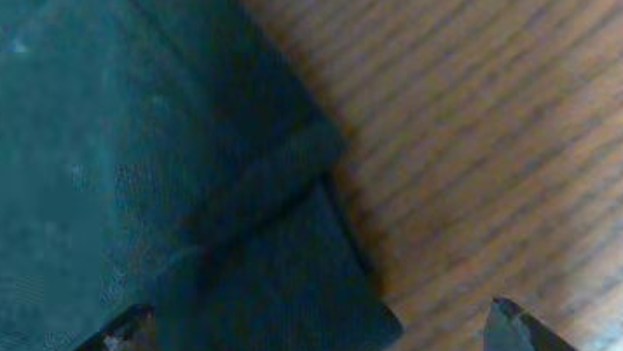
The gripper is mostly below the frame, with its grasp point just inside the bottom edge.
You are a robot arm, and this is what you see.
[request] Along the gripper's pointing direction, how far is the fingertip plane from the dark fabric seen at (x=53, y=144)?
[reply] 47 mm
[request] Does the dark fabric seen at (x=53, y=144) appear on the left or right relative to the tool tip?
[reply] left
